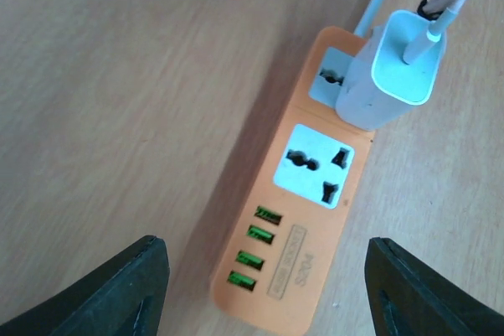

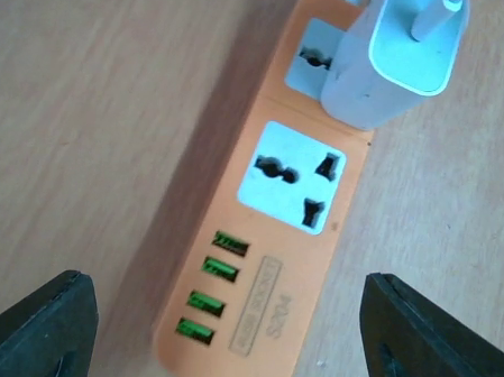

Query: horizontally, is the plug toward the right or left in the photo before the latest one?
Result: Right.
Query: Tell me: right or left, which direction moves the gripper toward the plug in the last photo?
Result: Right.
